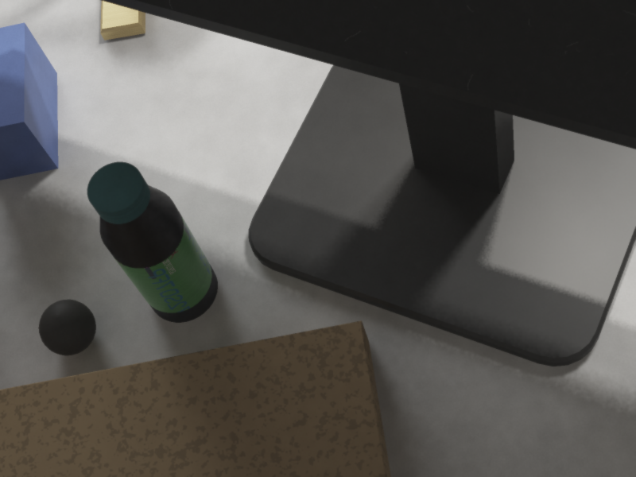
Of the two, pixel (x=344, y=386) and pixel (x=163, y=185), which is closest to the camera? Answer in a sentence.
=> The nearer to the camera, of pixel (x=344, y=386) and pixel (x=163, y=185), is pixel (x=344, y=386).
need distance the bottle at (x=152, y=243) to the ball at (x=67, y=327)
Answer in a sentence.
=> The 3D distance between the bottle at (x=152, y=243) and the ball at (x=67, y=327) comes to 9.6 centimetres.
In three-dimensional space, how far apart are pixel (x=2, y=124) and pixel (x=191, y=424)? Answer in a sentence.
=> The segment joining pixel (x=2, y=124) and pixel (x=191, y=424) has a length of 23.2 centimetres.
depth of the bottle at (x=152, y=243)
Answer in a sentence.
=> Seen from the camera, the bottle at (x=152, y=243) lies at a depth of 60.2 centimetres.
